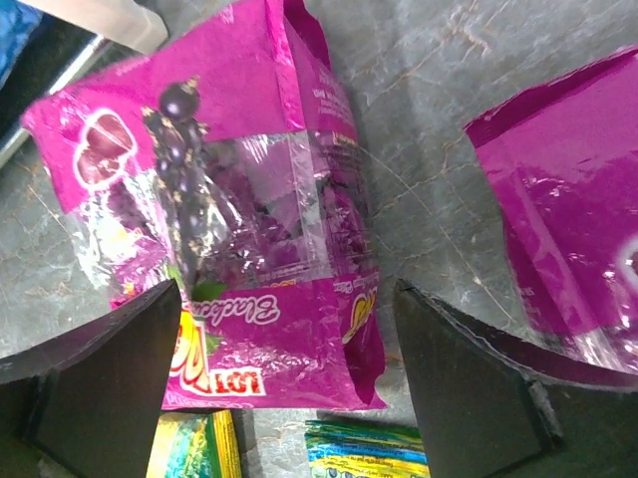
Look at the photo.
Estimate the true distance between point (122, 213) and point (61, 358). 10.8 cm
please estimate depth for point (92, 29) 19.6 cm
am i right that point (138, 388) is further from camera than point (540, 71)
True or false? false
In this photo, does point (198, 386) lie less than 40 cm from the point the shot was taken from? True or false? true
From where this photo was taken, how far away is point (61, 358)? 7.8 cm
